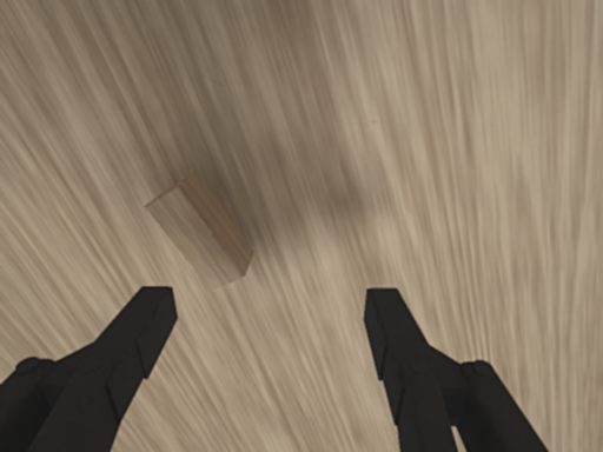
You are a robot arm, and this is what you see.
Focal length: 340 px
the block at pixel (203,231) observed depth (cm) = 16
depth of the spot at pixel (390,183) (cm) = 18
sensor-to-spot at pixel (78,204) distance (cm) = 20
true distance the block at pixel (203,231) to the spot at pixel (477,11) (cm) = 16
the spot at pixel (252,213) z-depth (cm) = 19
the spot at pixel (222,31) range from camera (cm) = 15
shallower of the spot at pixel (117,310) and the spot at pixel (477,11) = spot at pixel (477,11)
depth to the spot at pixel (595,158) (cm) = 16
